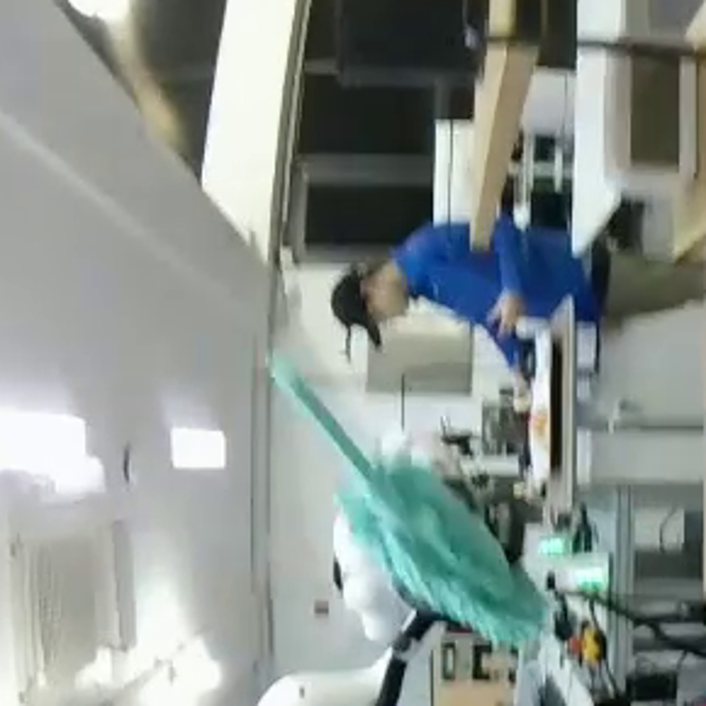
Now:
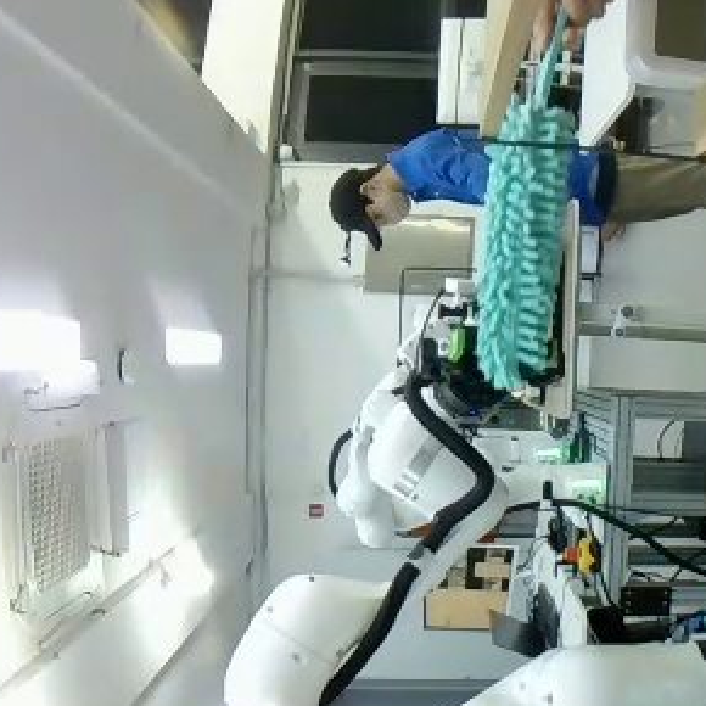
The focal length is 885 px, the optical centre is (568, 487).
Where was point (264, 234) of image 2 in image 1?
[266, 337]
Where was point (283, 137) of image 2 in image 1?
[283, 242]
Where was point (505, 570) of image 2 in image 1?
[511, 663]
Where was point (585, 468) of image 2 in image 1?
[587, 558]
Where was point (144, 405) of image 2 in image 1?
[151, 505]
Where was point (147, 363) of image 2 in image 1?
[153, 465]
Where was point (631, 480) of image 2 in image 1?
[633, 570]
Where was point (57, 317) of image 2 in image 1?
[63, 416]
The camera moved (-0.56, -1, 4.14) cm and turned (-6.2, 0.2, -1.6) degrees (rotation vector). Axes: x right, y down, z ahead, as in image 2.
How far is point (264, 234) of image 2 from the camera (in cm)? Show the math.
Same point in image 1: (266, 337)
Lens distortion: too large to triangulate
Estimated depth ≈ 531.4 cm
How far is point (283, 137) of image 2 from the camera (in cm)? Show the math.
Same point in image 1: (283, 242)
Lens distortion: too large to triangulate
Estimated depth ≈ 521.9 cm
